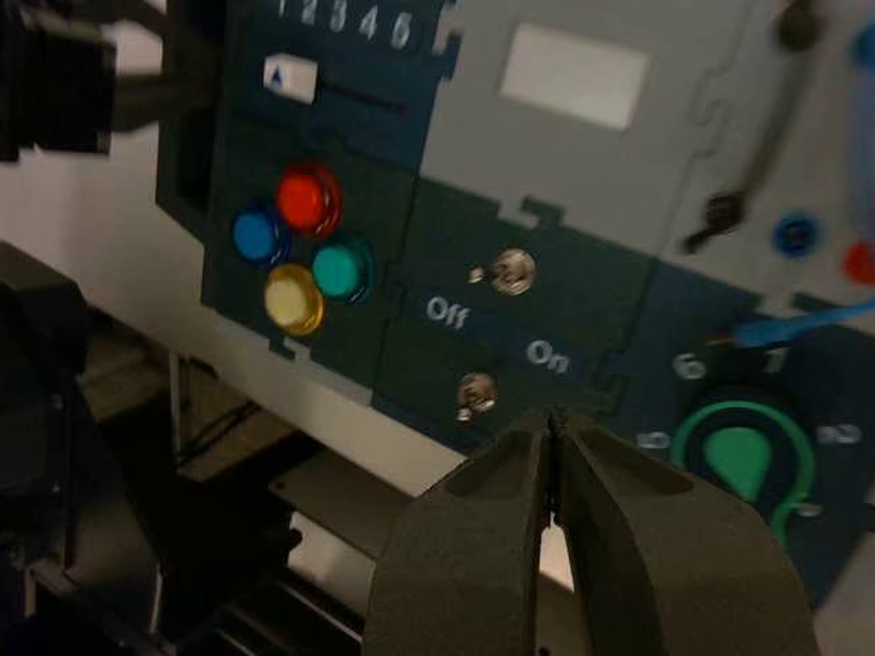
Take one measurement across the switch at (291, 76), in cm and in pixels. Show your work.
Real size: about 2.2 cm
Edge pixels: (264, 69), (316, 84)
Apparent size = sqrt((316 - 264)^2 + (84 - 69)^2) = 54 px
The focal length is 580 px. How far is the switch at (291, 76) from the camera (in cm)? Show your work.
Distance = focal length * real size / apparent size = 580 * 2.2 / 54 = 23.6 cm
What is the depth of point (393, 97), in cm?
23.7
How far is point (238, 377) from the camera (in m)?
0.436
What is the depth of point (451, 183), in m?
0.236
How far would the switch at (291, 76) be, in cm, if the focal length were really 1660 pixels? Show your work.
Distance = focal length * real size / apparent size = 1660 * 2.2 / 54 = 67.6 cm
